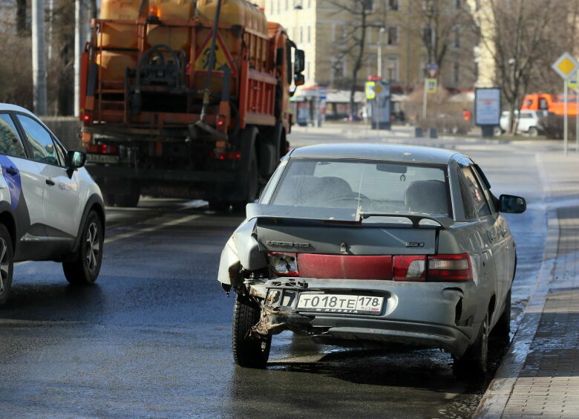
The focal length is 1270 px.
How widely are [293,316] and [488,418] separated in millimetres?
1362

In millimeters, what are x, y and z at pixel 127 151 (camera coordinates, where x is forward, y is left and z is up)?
(19859, 2546, 903)

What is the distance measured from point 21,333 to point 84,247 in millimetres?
2631

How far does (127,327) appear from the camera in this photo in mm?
9281

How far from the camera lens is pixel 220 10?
19500 millimetres

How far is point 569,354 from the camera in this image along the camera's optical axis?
8133mm

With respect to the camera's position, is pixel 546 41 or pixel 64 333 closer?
pixel 64 333

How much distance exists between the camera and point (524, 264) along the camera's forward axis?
14.3 m

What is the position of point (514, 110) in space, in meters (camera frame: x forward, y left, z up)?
(74.00, -13.14, 5.80)

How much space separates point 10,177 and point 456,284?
4248mm

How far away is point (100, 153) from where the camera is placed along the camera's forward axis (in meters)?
20.0

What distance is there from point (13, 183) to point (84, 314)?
1181 millimetres

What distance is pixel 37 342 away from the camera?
28.1ft

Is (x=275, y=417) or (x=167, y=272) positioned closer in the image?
(x=275, y=417)

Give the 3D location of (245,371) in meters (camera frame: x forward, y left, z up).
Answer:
(7.77, 0.27, -1.00)

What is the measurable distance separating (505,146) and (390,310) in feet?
169

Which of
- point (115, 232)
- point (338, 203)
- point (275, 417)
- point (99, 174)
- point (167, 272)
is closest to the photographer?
point (275, 417)

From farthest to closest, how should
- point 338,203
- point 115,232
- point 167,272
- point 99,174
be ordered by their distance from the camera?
1. point 99,174
2. point 115,232
3. point 167,272
4. point 338,203

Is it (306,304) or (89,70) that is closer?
(306,304)

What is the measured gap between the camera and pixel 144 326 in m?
9.36

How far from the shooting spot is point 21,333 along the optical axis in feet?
29.1

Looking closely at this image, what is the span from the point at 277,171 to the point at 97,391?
193 cm

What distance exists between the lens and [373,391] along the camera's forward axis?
737 cm
